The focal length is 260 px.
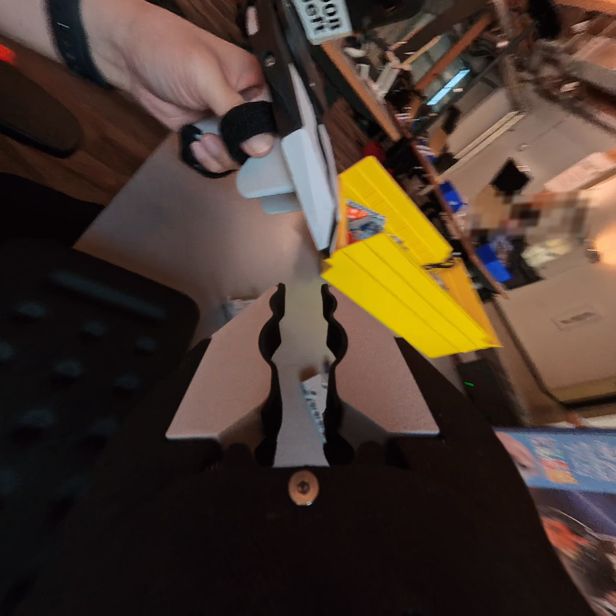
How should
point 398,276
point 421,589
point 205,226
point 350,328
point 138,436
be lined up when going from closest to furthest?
point 421,589 → point 138,436 → point 350,328 → point 205,226 → point 398,276

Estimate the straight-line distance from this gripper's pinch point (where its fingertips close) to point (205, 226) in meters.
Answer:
0.14

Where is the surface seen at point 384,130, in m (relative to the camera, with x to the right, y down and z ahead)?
(0.403, -0.932, 1.356)

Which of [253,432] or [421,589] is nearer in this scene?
[421,589]

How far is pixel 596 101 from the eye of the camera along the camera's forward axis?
176.01 inches

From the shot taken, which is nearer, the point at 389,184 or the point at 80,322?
the point at 80,322

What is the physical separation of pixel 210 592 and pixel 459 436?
0.06 m

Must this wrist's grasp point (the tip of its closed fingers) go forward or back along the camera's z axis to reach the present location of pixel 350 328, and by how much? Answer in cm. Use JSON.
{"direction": "back", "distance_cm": 5.4}

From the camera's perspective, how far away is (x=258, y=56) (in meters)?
0.14

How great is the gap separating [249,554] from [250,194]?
17.4 cm

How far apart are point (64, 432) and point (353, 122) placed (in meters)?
6.17

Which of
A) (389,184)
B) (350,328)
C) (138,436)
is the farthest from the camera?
(389,184)

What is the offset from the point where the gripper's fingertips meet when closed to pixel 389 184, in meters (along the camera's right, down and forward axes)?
(0.136, -0.190, 0.272)

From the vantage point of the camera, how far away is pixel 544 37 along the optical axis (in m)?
2.11

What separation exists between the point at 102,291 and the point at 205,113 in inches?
6.03

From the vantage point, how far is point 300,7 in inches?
6.72

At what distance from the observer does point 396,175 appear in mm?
3526

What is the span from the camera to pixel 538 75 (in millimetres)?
4729

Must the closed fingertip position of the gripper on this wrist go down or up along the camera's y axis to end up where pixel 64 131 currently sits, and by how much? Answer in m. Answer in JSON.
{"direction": "up", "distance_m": 0.185}

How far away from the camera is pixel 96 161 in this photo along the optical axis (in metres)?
0.98

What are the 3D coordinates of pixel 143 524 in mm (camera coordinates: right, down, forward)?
(-29, 38, 45)

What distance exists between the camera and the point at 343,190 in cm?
39.8

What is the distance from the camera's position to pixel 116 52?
0.539ft

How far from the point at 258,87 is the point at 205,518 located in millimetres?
241

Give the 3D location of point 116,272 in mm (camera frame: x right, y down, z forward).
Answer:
(-112, -21, 152)

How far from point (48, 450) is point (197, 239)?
0.17m

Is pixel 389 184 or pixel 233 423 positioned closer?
pixel 233 423
